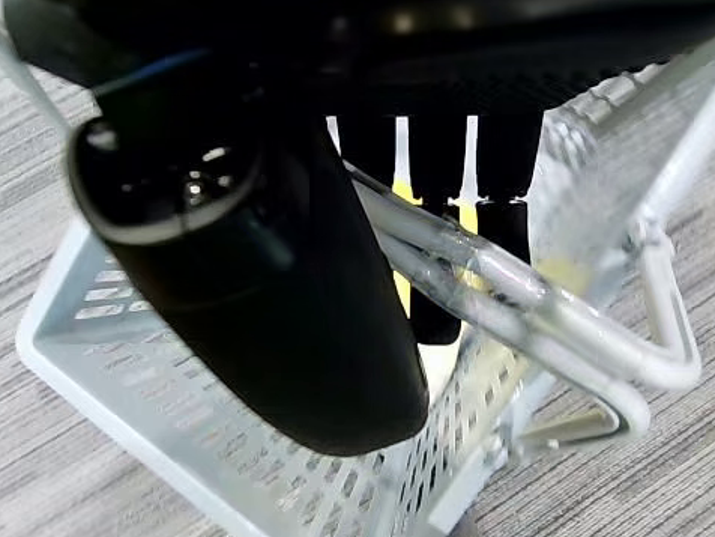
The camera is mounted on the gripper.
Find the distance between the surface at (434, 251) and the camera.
Roughly 10.8 cm from the viewpoint.
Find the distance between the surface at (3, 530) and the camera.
Roughly 64.3 cm from the viewpoint.
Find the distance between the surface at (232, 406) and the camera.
Roughly 31.2 cm from the viewpoint.
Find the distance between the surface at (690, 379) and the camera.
Roughly 12.1 cm from the viewpoint.
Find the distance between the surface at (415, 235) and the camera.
Roughly 10.7 cm from the viewpoint.
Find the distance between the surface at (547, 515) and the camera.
Roughly 53.4 cm from the viewpoint.
